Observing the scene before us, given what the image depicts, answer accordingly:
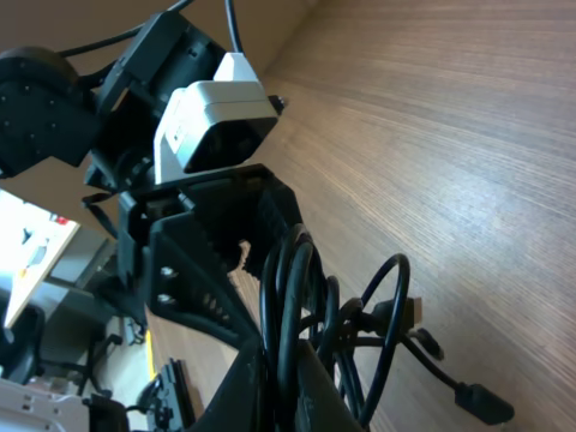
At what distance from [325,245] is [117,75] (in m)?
0.319

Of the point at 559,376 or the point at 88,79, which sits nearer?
the point at 88,79

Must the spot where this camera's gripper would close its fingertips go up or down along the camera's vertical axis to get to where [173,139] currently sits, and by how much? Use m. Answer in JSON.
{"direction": "up", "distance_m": 0.072}

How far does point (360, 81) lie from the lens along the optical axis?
0.589 meters

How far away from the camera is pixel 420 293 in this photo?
375 mm

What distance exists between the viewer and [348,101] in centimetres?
58.6

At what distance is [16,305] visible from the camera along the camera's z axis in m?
1.992

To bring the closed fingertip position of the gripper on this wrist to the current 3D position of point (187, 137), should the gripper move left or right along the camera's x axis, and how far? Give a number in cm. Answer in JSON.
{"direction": "left", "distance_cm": 4.5}

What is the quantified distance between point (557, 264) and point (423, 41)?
0.354 metres

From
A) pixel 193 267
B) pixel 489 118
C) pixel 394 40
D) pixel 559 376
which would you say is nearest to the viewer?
pixel 193 267

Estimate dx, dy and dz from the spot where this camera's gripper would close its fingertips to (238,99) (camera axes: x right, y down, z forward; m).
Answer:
(-0.021, -0.089, 0.084)

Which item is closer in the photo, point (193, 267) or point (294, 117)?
point (193, 267)

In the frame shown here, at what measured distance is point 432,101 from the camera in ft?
1.546

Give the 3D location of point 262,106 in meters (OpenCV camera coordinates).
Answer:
(-0.012, -0.053, 0.186)

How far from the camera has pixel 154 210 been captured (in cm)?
20.4

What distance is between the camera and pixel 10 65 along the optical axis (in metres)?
0.208

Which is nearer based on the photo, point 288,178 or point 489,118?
point 489,118

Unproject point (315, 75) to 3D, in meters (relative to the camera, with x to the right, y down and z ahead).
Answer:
(0.048, -0.252, 0.693)

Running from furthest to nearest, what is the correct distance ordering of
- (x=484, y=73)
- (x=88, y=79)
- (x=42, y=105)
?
(x=484, y=73) > (x=88, y=79) > (x=42, y=105)

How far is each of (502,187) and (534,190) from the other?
0.027 meters

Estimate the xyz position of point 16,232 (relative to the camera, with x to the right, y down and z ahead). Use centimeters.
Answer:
(-170.8, 10.1, 239.1)

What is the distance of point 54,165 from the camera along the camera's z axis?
0.762 meters

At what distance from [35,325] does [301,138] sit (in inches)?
94.63

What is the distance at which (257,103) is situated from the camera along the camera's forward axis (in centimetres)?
18.5

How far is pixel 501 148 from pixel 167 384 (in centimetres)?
52.3

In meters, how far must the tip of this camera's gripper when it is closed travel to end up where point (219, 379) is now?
0.475

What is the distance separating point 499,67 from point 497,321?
0.274m
